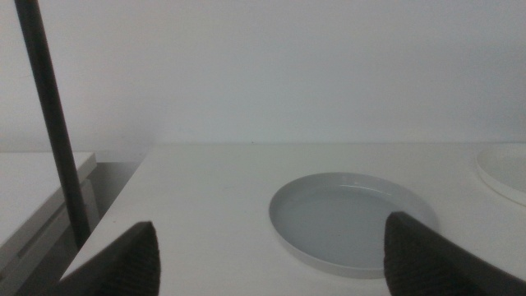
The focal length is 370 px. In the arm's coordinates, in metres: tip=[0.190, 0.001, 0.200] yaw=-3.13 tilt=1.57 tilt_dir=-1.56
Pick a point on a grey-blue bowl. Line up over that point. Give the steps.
Grey-blue bowl: pixel (352, 218)
Where the gripper would land: below the image
Offset right in the image ≈ 0.096 m
Offset up in the image ≈ 0.269 m
Image right, in the arm's axes = (cos(yaw), sin(yaw)) = (cos(-3.13), sin(-3.13)) = (-1.000, -0.012)
Image up, in the arm's axes = (-sin(yaw), cos(yaw)) = (0.012, -1.000)
Move = offset right * image right + offset up * image up = 0.096 * (-1.000, -0.012) + 0.269 * (0.012, -1.000) = (-0.093, -0.270) m
Target = tip + move = (0.190, 0.001) + (-0.093, -0.270) = (0.097, -0.269) m
Distance to move = sqrt((-0.093)^2 + (-0.270)^2) = 0.286 m
Lined up before the move (within 0.02 m)? 0.286 >= 0.02, so no
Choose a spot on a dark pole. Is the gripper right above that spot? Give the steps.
Dark pole: pixel (50, 123)
Where the gripper would land: below the image
Offset right in the image ≈ -0.226 m
Offset up in the image ≈ 0.276 m
Image right, in the arm's axes = (cos(yaw), sin(yaw)) = (cos(-3.13), sin(-3.13)) = (-1.000, -0.012)
Image up, in the arm's axes = (-sin(yaw), cos(yaw)) = (0.012, -1.000)
Move = offset right * image right + offset up * image up = -0.226 * (-1.000, -0.012) + 0.276 * (0.012, -1.000) = (0.229, -0.273) m
Target = tip + move = (0.190, 0.001) + (0.229, -0.273) = (0.419, -0.272) m
Distance to move = sqrt(0.229^2 + (-0.273)^2) = 0.356 m
Lined up (within 0.02 m)? 0.356 >= 0.02, so no
